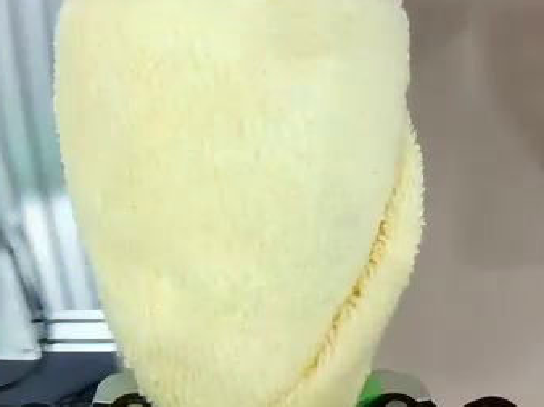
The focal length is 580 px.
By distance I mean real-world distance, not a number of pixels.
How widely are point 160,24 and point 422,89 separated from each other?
25.7 centimetres

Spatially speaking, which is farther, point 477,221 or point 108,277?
point 477,221

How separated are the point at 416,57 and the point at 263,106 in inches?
9.65

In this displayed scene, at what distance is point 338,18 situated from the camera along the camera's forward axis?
0.296ft

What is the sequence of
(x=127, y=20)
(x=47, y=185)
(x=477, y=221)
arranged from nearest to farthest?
(x=127, y=20) < (x=477, y=221) < (x=47, y=185)

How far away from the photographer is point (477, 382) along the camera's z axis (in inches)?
17.35

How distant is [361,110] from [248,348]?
44 mm

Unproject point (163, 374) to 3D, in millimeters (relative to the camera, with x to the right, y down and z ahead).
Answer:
(-20, 31, 102)

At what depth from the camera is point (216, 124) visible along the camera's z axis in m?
0.088

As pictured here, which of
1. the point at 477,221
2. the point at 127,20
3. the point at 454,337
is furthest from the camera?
the point at 454,337

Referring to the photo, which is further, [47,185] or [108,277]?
[47,185]

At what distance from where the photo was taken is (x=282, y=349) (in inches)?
3.87

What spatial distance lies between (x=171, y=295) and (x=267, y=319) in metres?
0.017

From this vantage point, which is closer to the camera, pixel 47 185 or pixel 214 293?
pixel 214 293

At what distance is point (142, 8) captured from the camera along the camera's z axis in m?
0.086

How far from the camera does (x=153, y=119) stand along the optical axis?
9.0 centimetres

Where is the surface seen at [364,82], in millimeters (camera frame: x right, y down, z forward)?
(15, -20, 92)

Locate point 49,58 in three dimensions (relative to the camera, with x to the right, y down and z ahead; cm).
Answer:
(-18.2, -11.8, 44.4)

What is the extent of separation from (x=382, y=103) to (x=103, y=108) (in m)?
0.046

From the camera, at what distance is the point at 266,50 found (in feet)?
0.283

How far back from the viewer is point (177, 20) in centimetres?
8.5

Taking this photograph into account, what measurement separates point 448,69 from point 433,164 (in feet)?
0.197

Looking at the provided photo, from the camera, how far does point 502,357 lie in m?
0.429
